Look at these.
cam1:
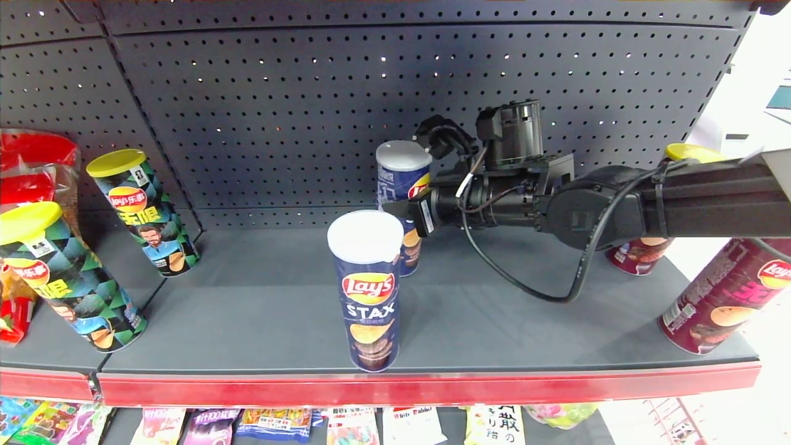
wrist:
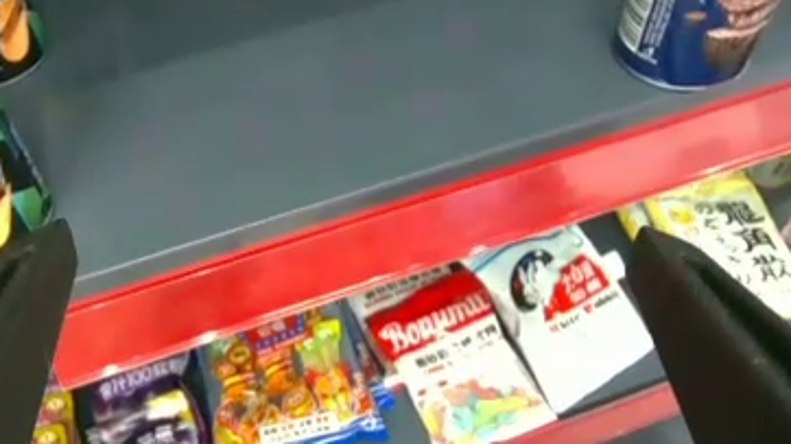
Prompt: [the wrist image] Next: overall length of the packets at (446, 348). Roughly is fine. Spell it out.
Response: seventeen centimetres

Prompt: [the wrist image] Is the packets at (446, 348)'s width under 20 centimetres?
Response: yes

